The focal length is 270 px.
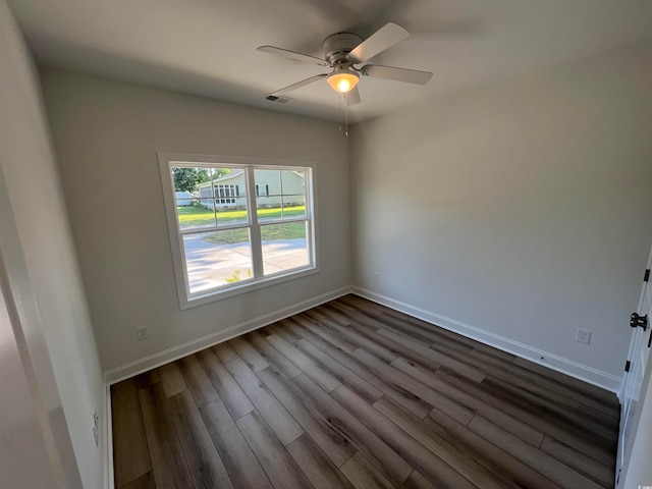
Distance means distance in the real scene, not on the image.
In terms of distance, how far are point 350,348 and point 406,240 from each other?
1.46 meters

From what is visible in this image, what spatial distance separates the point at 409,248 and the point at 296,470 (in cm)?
247

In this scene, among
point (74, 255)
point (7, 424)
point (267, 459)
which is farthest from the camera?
point (74, 255)

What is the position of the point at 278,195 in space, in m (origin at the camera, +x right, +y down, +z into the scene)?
(-0.58, -0.60, 3.30)

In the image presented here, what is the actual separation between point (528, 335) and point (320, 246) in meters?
2.43

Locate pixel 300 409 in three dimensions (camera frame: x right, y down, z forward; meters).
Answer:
(-0.19, 1.22, 2.00)

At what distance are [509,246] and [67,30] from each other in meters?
3.49

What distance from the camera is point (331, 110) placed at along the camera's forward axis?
308 cm

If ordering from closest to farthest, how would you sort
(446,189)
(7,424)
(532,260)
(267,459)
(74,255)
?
1. (7,424)
2. (267,459)
3. (74,255)
4. (532,260)
5. (446,189)

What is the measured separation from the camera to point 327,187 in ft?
11.9

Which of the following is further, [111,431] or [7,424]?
[111,431]

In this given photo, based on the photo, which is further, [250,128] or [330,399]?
[250,128]

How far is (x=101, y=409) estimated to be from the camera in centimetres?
182

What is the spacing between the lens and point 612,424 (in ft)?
5.93

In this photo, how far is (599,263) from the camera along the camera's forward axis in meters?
2.06

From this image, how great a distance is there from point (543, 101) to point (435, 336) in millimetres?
2329

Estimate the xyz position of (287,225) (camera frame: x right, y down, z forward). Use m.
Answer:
(-0.49, -0.24, 3.43)

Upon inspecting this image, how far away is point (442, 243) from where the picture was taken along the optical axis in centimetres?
297

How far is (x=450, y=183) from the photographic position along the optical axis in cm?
280

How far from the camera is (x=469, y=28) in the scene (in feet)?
5.17

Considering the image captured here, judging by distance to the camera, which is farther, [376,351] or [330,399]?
[376,351]

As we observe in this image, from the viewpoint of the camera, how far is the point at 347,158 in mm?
3785

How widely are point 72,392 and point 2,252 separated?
98cm
